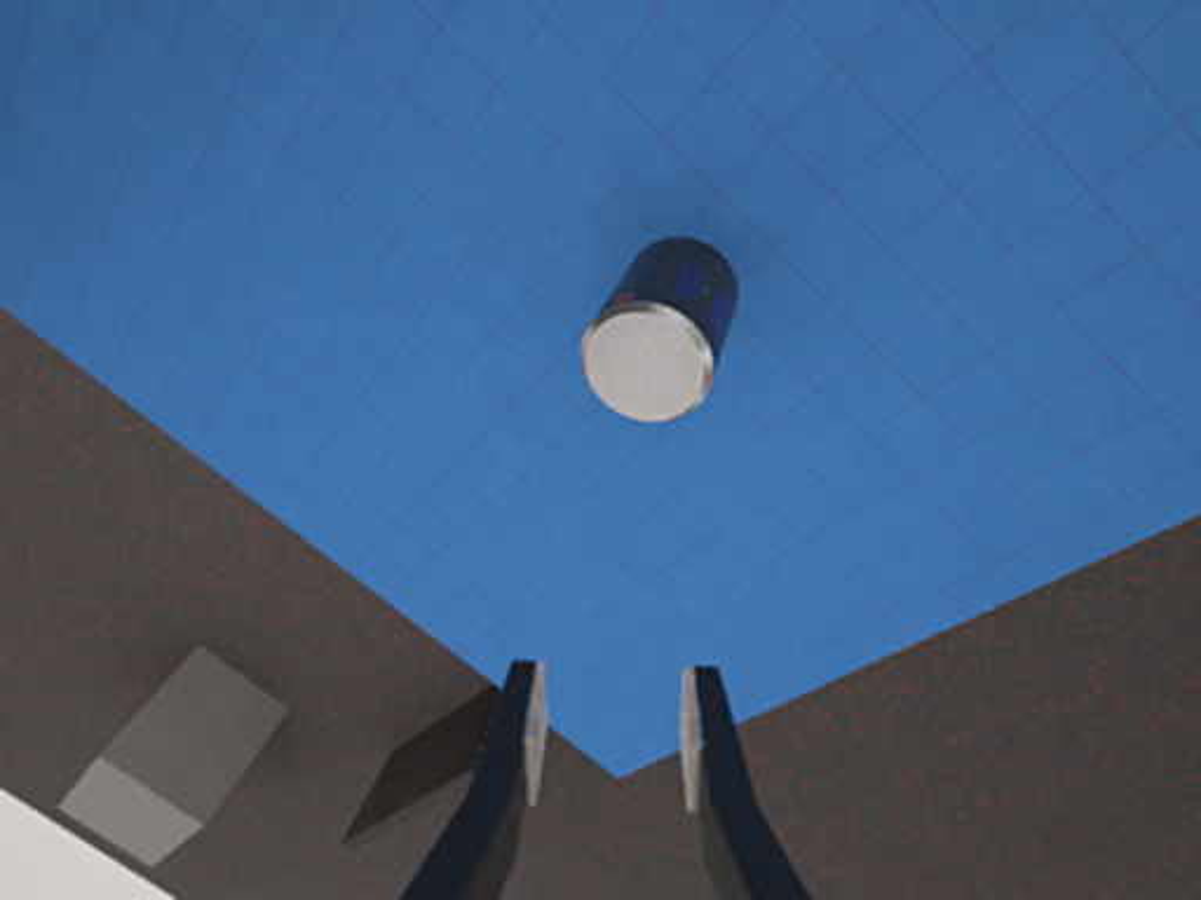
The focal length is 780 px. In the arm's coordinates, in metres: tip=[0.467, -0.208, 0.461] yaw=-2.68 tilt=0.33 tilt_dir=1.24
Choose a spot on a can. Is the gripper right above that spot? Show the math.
Can: pixel (662, 331)
Where the gripper would land: (795, 138)
Offset right in the picture ≈ -0.049 m
Offset up in the picture ≈ -0.075 m
Picture right, in the arm's axes = (cos(yaw), sin(yaw)) = (cos(-2.68), sin(-2.68)) = (-0.895, -0.445)
Picture up, in the arm's axes = (-sin(yaw), cos(yaw)) = (0.445, -0.895)
Move = offset right · picture right + offset up · picture up = -0.049 · (-0.895, -0.445) + (-0.075) · (0.445, -0.895) = (0.010, 0.089) m
Goal = tip + move = (0.467, -0.208) + (0.010, 0.089) = (0.477, -0.119) m
Length of the move = √(0.010² + 0.089²) = 0.090 m
Lined up (within 0.02 m)? 0.090 ≥ 0.02, so no
